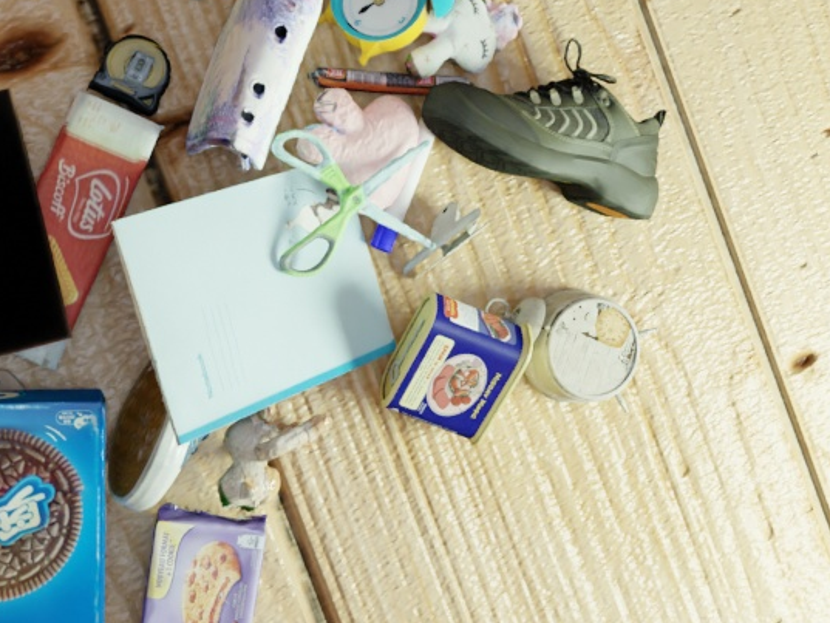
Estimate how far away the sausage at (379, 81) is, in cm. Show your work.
Opposite edges: (312, 70), (468, 82)
Physical size across the view ~ 13.9 cm
Size in the image = sqrt((468 - 312)**2 + (82 - 70)**2) = 156 px
Focal length ~ 1420 px
Depth = focal length * physical size / size in the image = 1420 * 13.9 / 156 = 126.5 cm
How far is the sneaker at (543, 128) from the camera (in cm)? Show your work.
Opposite edges: (423, 103), (658, 199)
Physical size across the view ~ 22.3 cm
Size in the image = sqrt((658 - 423)**2 + (199 - 103)**2) = 254 px
Depth = focal length * physical size / size in the image = 1420 * 22.3 / 254 = 124.7 cm
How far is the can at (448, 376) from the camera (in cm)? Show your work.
Opposite edges: (401, 337), (519, 379)
Physical size across the view ~ 10.8 cm
Size in the image = sqrt((519 - 401)**2 + (379 - 337)**2) = 125 px
Depth = focal length * physical size / size in the image = 1420 * 10.8 / 125 = 122.7 cm
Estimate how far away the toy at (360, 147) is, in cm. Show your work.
Opposite edges: (306, 128), (421, 171)
Physical size across the view ~ 10.6 cm
Size in the image = sqrt((421 - 306)**2 + (171 - 128)**2) = 123 px
Depth = focal length * physical size / size in the image = 1420 * 10.6 / 123 = 122.4 cm
